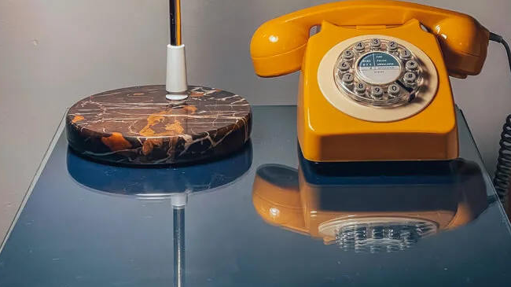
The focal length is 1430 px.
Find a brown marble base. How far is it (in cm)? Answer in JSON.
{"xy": [159, 126], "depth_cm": 132.8}
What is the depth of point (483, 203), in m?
1.247
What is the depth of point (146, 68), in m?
1.586
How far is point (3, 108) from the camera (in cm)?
159.8
